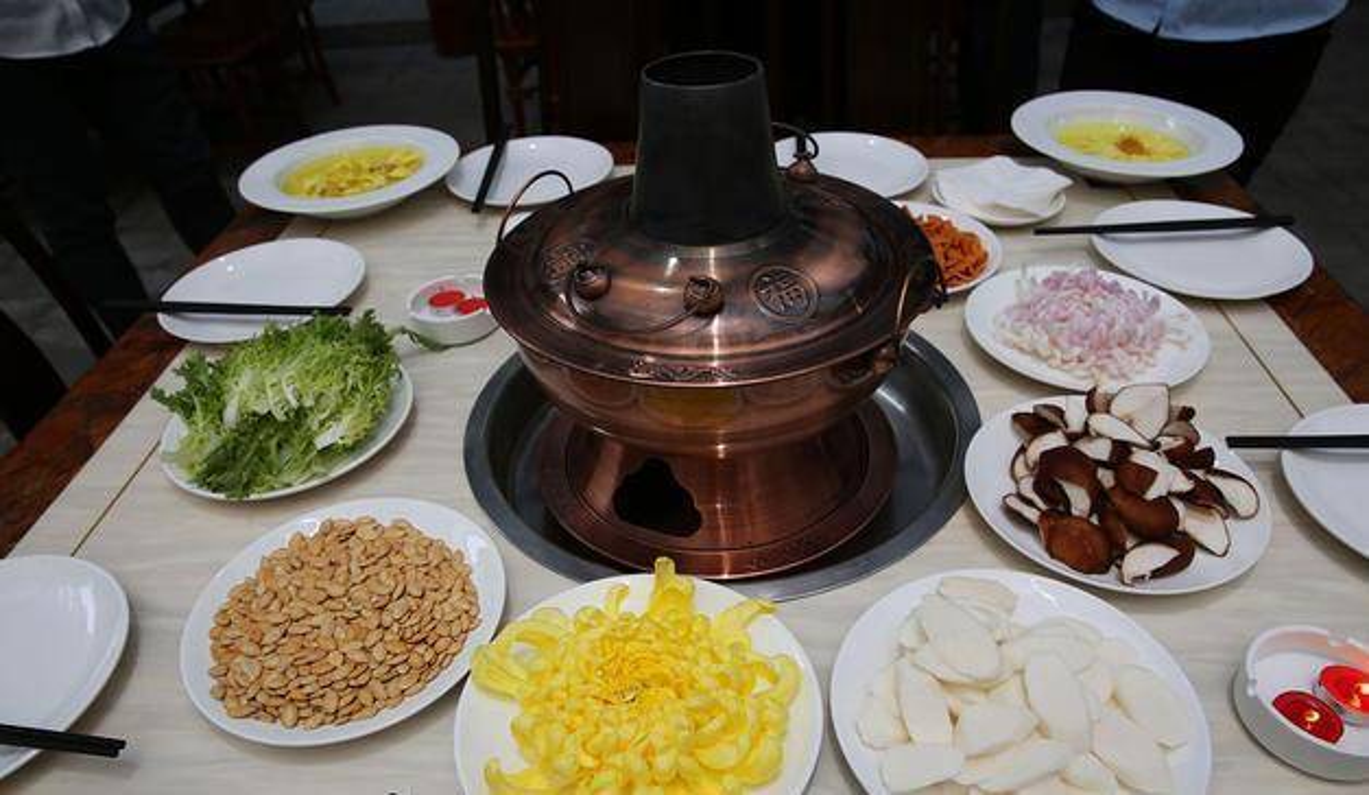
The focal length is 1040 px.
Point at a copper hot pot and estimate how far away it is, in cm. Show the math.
Position in the image: (712, 337)
Edges: (704, 53), (721, 573)
Size in pixels = √((721 - 704)² + (573 - 53)²) = 520 px
Physical size ≈ 34.2 cm
Distance from the camera = focal length · physical size / size in pixels = 1040 · 34.2 / 520 = 68.4 cm
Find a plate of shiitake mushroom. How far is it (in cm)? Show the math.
Position in the image: (1118, 492)
Edges: (968, 451), (1269, 534)
Size in pixels = √((1269 - 968)² + (534 - 451)²) = 312 px
Physical size ≈ 20.7 cm
Distance from the camera = focal length · physical size / size in pixels = 1040 · 20.7 / 312 = 69.0 cm
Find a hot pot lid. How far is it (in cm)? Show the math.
Position in the image: (712, 287)
Edges: (490, 295), (935, 278)
Size in pixels = √((935 - 490)² + (295 - 278)²) = 445 px
Physical size ≈ 29.0 cm
Distance from the camera = focal length · physical size / size in pixels = 1040 · 29.0 / 445 = 67.8 cm
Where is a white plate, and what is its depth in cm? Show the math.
Position in the image: (311, 525)
Edges: (182, 684), (496, 549)
Size in pixels = √((496 - 182)² + (684 - 549)²) = 342 px
Physical size ≈ 22.5 cm
Distance from the camera = focal length · physical size / size in pixels = 1040 · 22.5 / 342 = 68.4 cm
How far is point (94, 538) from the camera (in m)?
0.745
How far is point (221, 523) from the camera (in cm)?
76.2
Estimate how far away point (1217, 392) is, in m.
0.808
